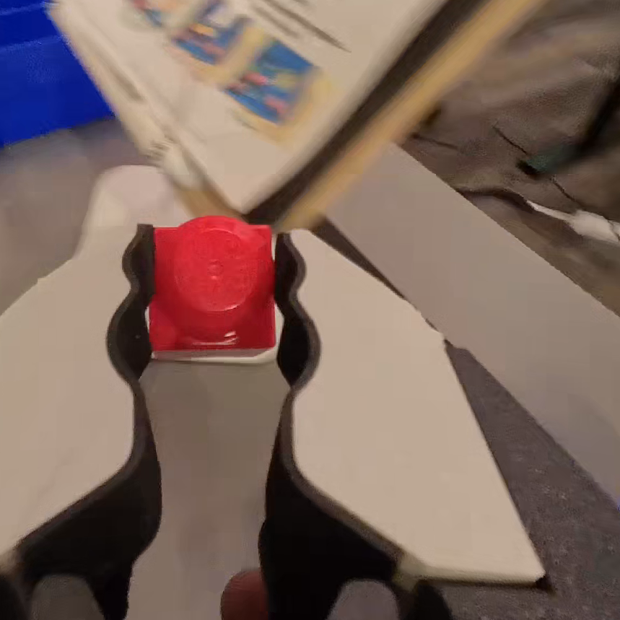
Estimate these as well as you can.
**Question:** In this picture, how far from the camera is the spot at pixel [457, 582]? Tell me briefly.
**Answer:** Its depth is about 0.066m.

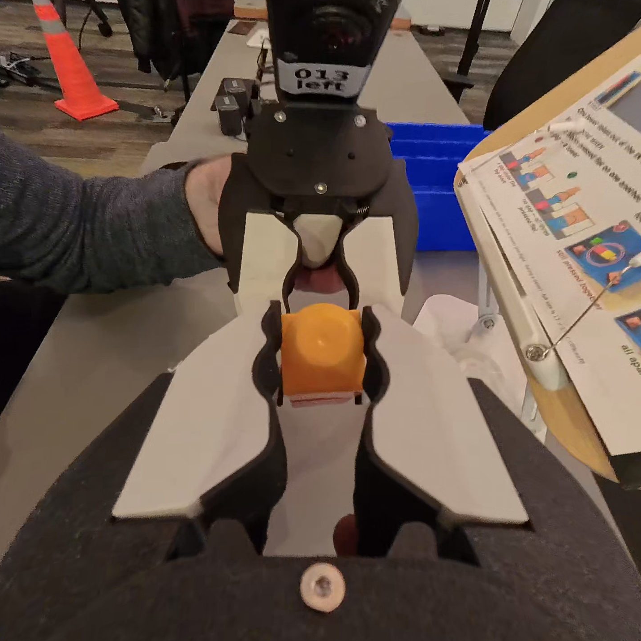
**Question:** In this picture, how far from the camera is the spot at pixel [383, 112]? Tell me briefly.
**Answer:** Its depth is about 1.013m.

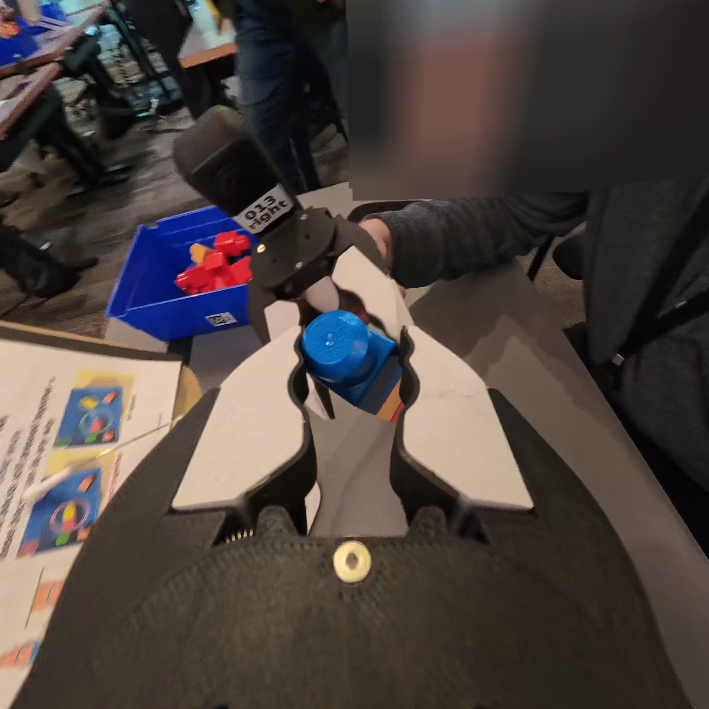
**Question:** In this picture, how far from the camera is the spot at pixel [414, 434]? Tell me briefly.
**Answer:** Its depth is about 0.076m.

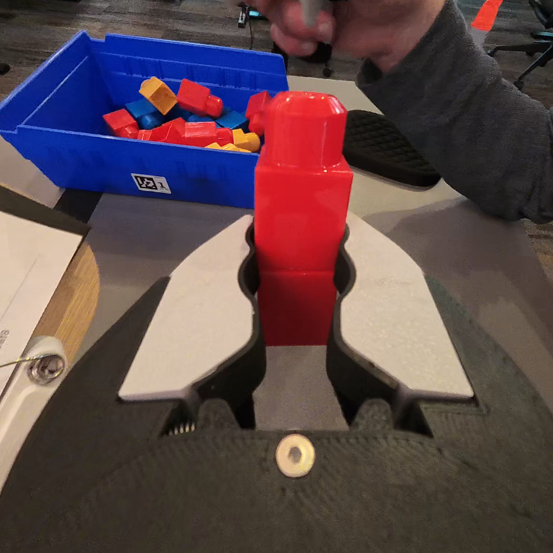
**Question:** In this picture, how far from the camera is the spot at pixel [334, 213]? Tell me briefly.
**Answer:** Its depth is about 0.100m.

